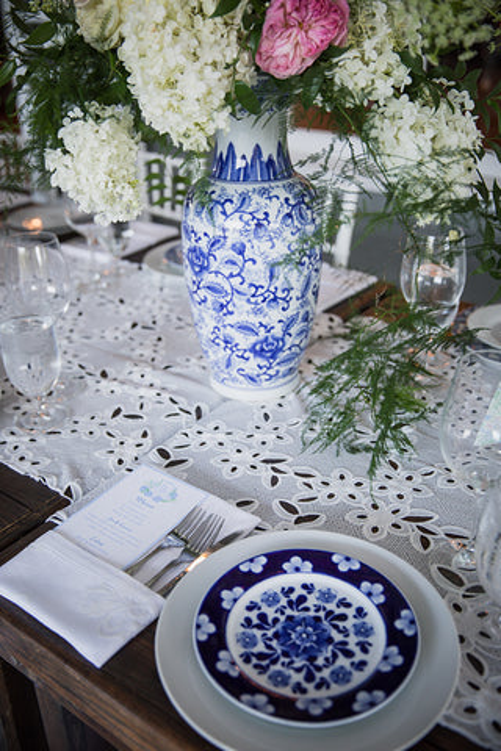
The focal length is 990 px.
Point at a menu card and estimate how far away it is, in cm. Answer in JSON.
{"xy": [132, 515], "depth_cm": 101.6}
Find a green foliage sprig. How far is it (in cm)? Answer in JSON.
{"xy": [376, 385], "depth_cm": 109.8}
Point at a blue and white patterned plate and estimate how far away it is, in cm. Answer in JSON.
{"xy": [306, 637], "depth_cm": 87.1}
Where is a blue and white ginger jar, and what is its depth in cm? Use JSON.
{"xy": [252, 260], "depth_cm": 113.9}
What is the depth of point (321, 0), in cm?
95.2
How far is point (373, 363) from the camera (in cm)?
114.2
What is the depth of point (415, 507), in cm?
104.3
